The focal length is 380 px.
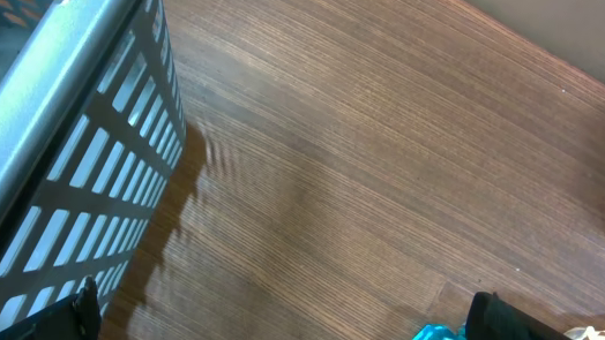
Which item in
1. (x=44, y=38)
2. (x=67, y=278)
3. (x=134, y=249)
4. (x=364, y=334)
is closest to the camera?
(x=44, y=38)

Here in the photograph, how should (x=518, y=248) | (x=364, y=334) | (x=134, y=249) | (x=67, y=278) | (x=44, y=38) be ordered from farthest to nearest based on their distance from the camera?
(x=518, y=248)
(x=364, y=334)
(x=134, y=249)
(x=67, y=278)
(x=44, y=38)

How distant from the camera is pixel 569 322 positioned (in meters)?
0.379

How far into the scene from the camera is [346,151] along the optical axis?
1.271ft

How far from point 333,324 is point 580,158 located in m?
0.318

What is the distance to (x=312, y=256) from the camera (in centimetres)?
36.2

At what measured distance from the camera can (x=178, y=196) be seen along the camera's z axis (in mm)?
359

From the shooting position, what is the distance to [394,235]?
0.376 m

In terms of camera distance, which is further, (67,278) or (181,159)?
(181,159)

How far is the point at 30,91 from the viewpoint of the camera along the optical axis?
0.084 meters

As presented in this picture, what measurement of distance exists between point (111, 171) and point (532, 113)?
42.4 centimetres

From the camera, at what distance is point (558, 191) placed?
405 millimetres

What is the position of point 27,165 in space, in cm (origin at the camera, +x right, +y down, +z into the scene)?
(-6.4, -0.1, 8.3)

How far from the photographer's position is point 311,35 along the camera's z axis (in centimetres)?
40.9

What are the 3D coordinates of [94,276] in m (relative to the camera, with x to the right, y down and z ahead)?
(-0.126, 0.064, 0.217)

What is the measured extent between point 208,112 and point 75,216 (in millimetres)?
239

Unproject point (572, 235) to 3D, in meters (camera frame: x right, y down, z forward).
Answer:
(0.278, 0.068, 0.397)

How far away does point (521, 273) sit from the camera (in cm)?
38.3

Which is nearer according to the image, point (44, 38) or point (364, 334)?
point (44, 38)

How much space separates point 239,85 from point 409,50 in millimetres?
189

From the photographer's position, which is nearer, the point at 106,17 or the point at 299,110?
the point at 106,17

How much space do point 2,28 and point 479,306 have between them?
1.459ft

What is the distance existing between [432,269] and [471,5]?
0.299m
